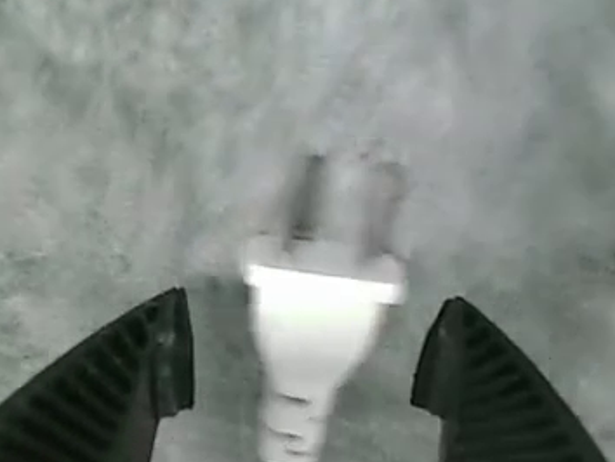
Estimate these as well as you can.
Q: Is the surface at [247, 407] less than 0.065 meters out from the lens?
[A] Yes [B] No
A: B
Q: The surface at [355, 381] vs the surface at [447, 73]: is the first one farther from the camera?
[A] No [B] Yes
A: B
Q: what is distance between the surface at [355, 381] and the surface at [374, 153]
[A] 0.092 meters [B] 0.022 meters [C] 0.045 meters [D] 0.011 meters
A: C
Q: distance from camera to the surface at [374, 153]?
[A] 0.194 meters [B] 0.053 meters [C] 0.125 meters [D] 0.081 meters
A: C
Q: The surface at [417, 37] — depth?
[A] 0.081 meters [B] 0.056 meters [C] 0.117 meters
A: C
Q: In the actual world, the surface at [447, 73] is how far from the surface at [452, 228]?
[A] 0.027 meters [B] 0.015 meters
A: A
